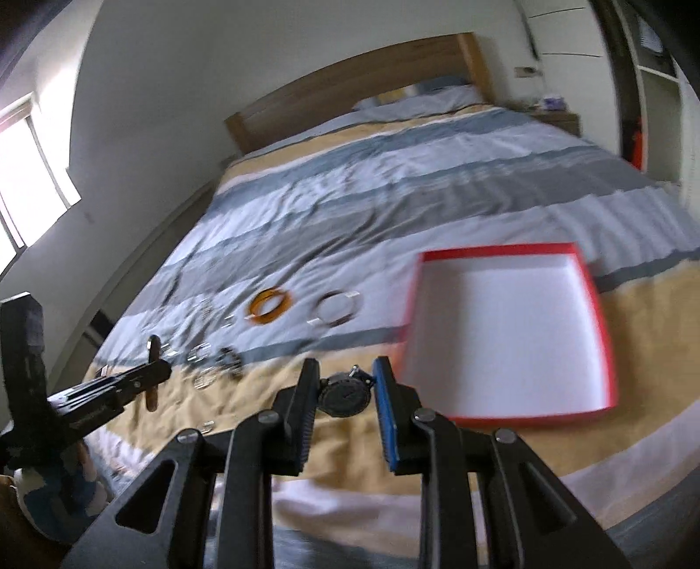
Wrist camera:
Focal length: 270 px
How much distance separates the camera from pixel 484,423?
Approximately 0.175 meters.
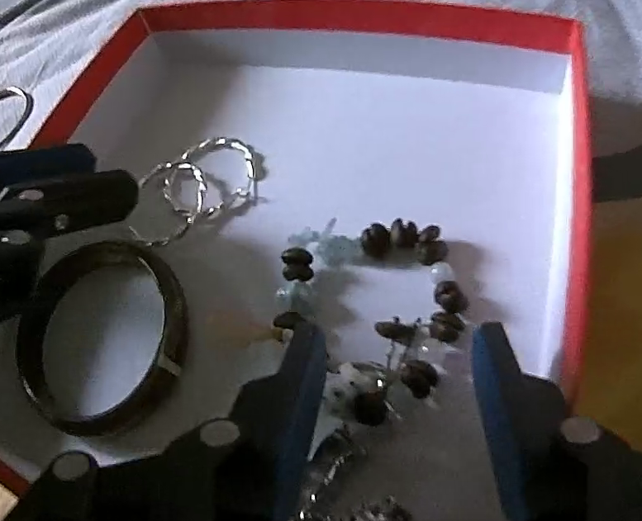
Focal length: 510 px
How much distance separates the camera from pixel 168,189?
Approximately 0.201 meters.
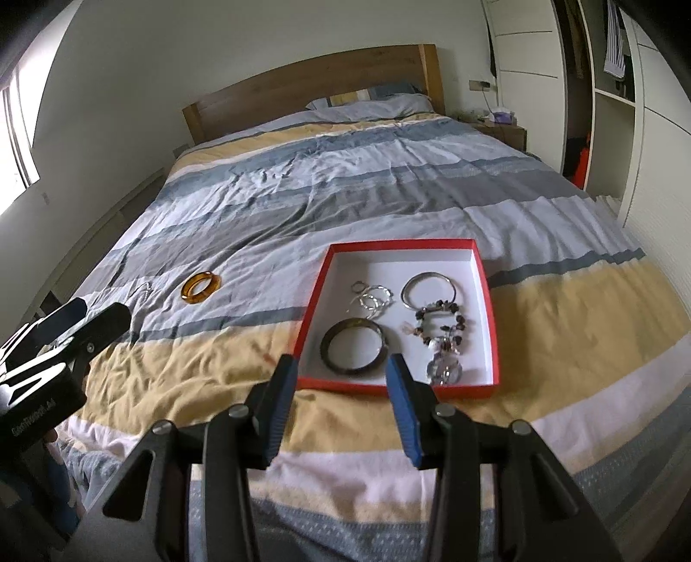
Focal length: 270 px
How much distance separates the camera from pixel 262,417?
Approximately 0.072 meters.
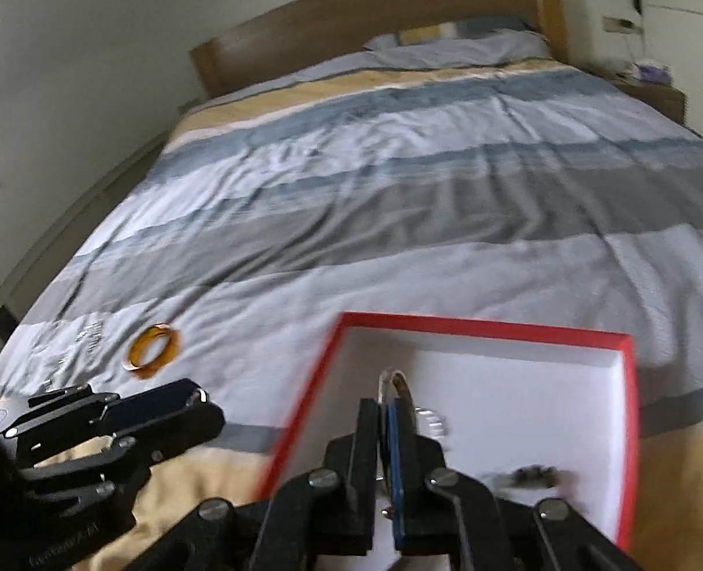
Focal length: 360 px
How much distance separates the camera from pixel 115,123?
Approximately 1.530 meters.
